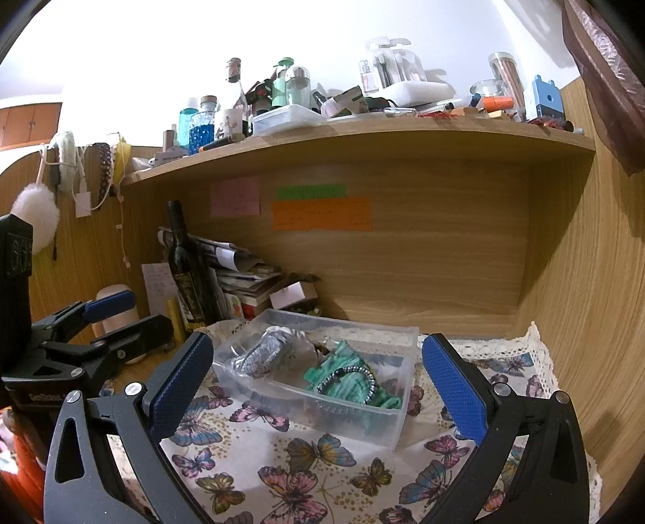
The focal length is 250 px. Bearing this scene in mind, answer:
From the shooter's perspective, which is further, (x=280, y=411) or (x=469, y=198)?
(x=469, y=198)

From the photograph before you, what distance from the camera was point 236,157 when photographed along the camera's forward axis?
296mm

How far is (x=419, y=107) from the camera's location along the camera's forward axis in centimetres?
22.3

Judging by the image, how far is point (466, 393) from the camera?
2.58 inches

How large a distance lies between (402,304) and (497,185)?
28.6 centimetres

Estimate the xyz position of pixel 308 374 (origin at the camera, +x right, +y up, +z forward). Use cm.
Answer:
(-1.6, -13.2, 27.3)

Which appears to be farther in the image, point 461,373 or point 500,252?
point 500,252

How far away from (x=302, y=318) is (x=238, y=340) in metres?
0.105

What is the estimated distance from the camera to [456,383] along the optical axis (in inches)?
2.89

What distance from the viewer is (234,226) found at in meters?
0.535

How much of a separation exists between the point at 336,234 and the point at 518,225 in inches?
13.77

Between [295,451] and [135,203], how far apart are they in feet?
1.723

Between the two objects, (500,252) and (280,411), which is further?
(500,252)

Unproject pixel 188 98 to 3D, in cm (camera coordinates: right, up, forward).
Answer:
(-26.1, 32.4, 36.6)

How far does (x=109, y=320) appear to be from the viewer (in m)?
0.315

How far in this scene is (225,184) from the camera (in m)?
0.515

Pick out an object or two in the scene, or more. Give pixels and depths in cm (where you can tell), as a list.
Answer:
- wooden wall (588,281)
- dark wine bottle (189,265): 38.6 cm
- beaded band (348,377)
- grey-and-white pouch (264,355): 25.8 cm

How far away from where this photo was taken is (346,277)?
0.484 meters
